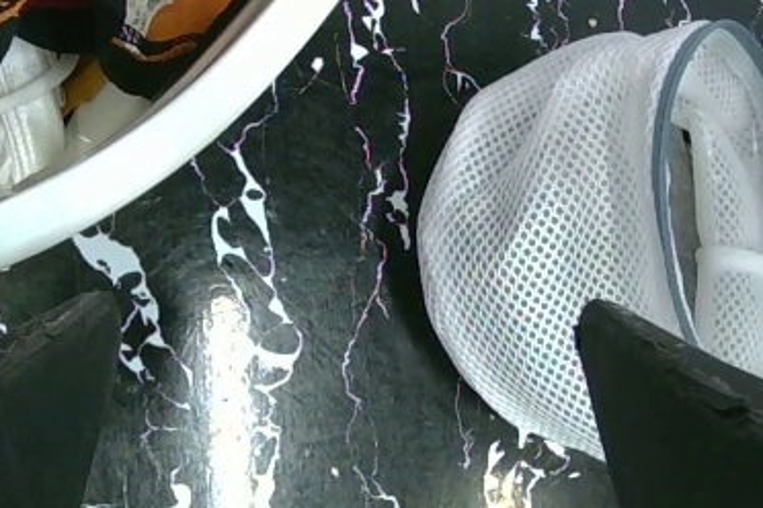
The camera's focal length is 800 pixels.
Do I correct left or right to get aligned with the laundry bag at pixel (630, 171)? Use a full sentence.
The laundry bag at pixel (630, 171) lies to the gripper's right.
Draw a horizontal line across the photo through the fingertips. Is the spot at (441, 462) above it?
No.
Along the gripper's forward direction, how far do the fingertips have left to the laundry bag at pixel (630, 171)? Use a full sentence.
The approach-axis offset between the TCP and the laundry bag at pixel (630, 171) is 10.7 cm.
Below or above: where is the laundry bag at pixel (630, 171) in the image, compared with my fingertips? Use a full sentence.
The laundry bag at pixel (630, 171) appears above the fingertips in the image.
